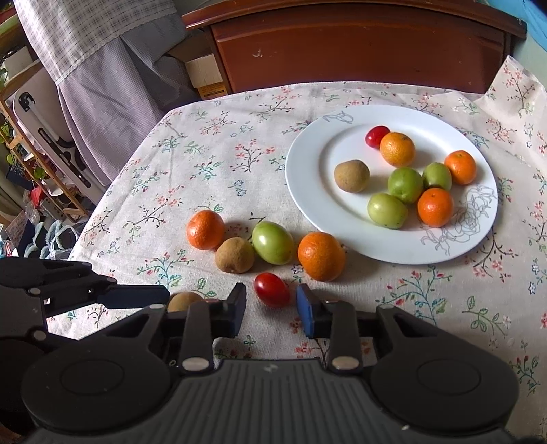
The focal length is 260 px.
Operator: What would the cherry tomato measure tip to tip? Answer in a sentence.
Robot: Judging from the image, the cherry tomato is about 28mm long.
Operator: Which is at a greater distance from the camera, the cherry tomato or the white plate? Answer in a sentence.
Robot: Of the cherry tomato and the white plate, the camera is farther from the white plate.
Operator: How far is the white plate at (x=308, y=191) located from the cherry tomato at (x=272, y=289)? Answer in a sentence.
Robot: distance from the white plate to the cherry tomato is roughly 89mm
